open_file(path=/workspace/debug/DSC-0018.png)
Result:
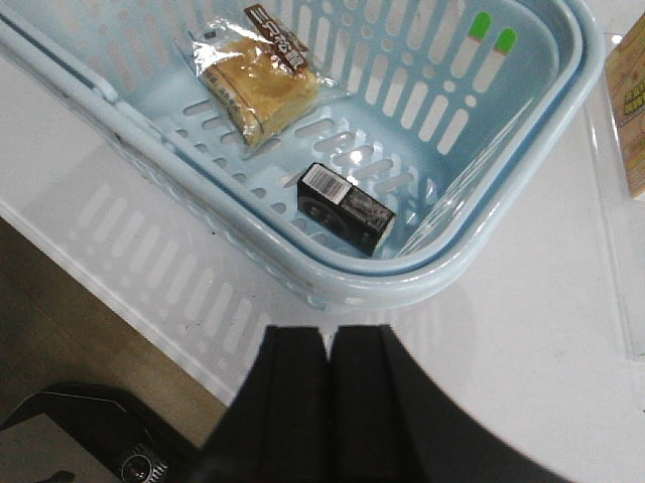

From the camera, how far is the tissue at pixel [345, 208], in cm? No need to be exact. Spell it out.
Thirty-five centimetres.
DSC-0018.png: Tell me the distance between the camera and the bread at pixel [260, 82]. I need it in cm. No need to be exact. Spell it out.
Forty centimetres.
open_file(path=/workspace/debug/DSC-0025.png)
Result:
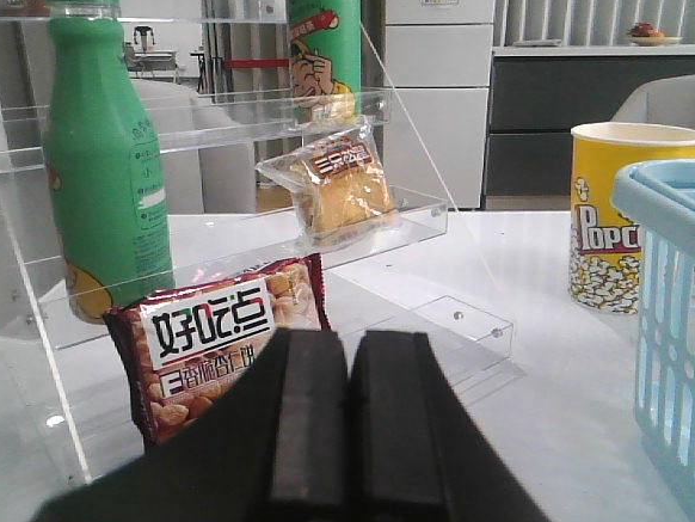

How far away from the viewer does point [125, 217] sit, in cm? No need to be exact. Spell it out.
Thirty-five centimetres.
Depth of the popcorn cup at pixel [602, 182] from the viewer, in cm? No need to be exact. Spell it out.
Fifty-five centimetres.
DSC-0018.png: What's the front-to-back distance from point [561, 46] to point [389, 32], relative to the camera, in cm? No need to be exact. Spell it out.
Nine centimetres.
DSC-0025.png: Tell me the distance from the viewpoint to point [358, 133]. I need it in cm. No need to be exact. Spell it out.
Fifty centimetres.
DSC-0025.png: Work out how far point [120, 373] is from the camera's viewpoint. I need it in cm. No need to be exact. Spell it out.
Fifty centimetres.
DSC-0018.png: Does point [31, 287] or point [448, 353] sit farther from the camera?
Point [31, 287].
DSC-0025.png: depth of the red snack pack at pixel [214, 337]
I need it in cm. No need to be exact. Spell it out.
Thirty-five centimetres.
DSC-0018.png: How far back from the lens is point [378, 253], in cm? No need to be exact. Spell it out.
Forty centimetres.
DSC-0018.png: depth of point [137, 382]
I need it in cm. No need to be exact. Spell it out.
One hundred nine centimetres.
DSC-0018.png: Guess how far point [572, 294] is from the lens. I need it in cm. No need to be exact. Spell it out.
Forty-one centimetres.
